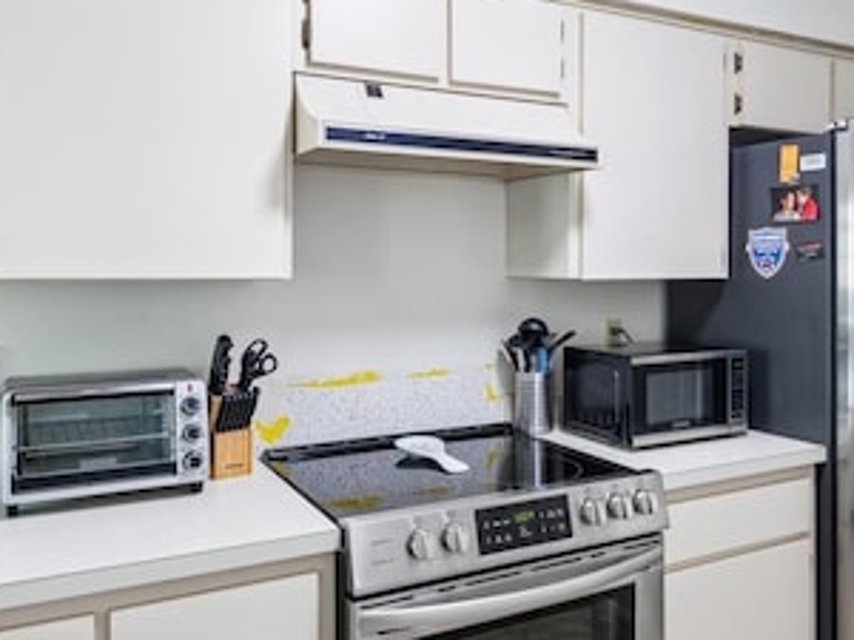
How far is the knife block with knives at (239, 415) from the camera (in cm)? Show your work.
Edge pixels: (249, 341), (226, 479)
True span ~ 33.2 cm
Apparent span = sqrt((249 - 226)**2 + (479 - 341)**2) = 140 px
Focal length ~ 810 px
Depth = focal length * true span / apparent span = 810 * 33.2 / 140 = 192.1 cm
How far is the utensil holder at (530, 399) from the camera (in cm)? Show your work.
Edge pixels: (530, 370), (532, 436)
True span ~ 19.3 cm
Apparent span = sqrt((532 - 530)**2 + (436 - 370)**2) = 66 px
Depth = focal length * true span / apparent span = 810 * 19.3 / 66 = 236.9 cm
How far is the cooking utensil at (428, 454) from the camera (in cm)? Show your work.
Edge pixels: (396, 438), (469, 469)
True span ~ 20.4 cm
Apparent span = sqrt((469 - 396)**2 + (469 - 438)**2) = 79 px
Depth = focal length * true span / apparent span = 810 * 20.4 / 79 = 209.2 cm
